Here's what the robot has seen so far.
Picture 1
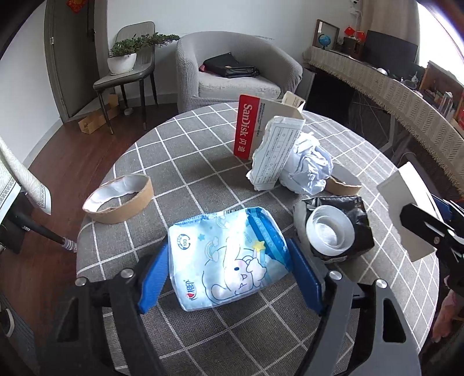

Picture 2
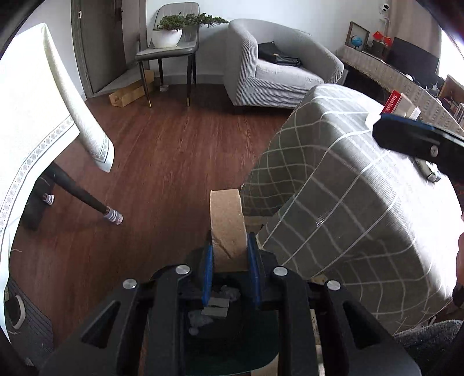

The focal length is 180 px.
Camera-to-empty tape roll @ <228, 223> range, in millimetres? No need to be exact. 110
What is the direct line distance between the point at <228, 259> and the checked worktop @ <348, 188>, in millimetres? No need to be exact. 121
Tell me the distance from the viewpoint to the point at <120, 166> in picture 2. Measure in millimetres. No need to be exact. 770
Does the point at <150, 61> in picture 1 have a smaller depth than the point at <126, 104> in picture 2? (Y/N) Y.
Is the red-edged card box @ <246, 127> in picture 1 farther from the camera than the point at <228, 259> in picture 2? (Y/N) Y.
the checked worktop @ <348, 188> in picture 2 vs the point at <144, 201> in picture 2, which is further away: point at <144, 201> in picture 2
